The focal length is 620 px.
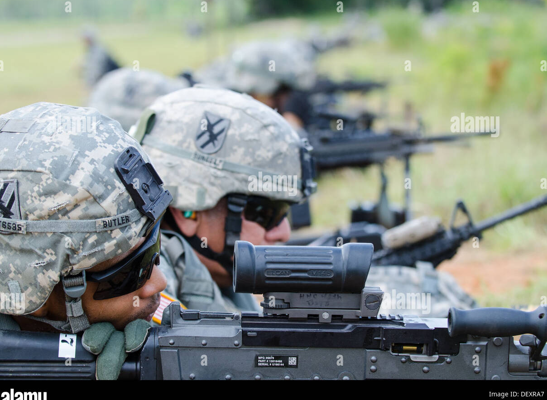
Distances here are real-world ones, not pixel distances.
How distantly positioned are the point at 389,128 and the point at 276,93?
9.09ft

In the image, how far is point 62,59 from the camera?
1177 inches

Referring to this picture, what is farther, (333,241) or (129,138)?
(333,241)

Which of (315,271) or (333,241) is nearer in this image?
(315,271)

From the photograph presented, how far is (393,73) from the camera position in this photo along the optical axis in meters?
20.8

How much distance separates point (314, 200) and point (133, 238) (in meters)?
7.73

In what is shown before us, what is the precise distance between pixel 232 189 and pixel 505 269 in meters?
4.34

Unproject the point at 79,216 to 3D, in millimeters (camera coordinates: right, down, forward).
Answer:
(-618, 53, 1970)

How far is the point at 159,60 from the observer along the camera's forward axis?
27812mm

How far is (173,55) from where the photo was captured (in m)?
30.3

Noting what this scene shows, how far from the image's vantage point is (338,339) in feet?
6.89

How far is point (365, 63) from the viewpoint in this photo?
2438cm

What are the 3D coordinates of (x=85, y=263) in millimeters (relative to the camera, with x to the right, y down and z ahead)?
(-607, 205, 1995)

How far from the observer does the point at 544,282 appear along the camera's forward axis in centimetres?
546

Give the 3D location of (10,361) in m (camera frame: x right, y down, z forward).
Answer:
(-0.86, 0.53, 2.03)

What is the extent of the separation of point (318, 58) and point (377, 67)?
11.0ft

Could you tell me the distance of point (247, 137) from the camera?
123 inches

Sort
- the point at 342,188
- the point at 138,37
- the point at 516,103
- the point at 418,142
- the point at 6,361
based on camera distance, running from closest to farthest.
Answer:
the point at 6,361, the point at 418,142, the point at 342,188, the point at 516,103, the point at 138,37

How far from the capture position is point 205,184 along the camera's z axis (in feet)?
10.1

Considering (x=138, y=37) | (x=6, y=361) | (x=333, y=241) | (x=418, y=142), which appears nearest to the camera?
(x=6, y=361)

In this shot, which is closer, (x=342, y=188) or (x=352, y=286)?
(x=352, y=286)

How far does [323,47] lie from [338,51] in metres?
4.72

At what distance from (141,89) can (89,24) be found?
37650 mm
